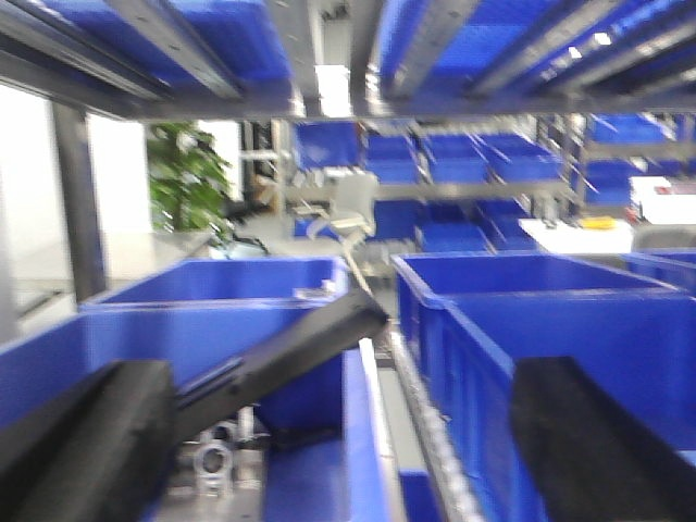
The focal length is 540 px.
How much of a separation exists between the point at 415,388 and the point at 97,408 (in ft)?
2.612

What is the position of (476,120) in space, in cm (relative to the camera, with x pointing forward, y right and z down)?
(96.5, 25.4, -20.7)

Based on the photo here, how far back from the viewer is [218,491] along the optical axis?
1.791ft

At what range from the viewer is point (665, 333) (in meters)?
0.731

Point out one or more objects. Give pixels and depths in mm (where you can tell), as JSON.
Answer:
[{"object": "plant", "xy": [187, 179]}, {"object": "roller track", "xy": [423, 418], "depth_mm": 760}]

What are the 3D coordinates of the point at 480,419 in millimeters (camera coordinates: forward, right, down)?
(565, 152, 191)

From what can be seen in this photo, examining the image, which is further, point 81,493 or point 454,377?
point 454,377

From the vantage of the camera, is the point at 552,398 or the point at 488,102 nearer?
the point at 552,398

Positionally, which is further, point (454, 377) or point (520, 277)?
point (520, 277)

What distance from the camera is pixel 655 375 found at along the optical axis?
0.751 m

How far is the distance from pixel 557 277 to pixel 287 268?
53.1cm

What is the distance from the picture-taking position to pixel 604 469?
0.284 feet

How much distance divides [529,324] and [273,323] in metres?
0.347

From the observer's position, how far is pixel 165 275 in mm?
983

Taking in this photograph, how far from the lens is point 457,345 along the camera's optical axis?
62.9 centimetres

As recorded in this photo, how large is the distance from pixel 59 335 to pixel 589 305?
2.229ft

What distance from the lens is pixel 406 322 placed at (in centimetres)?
102.4

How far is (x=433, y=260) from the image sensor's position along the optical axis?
1081 mm
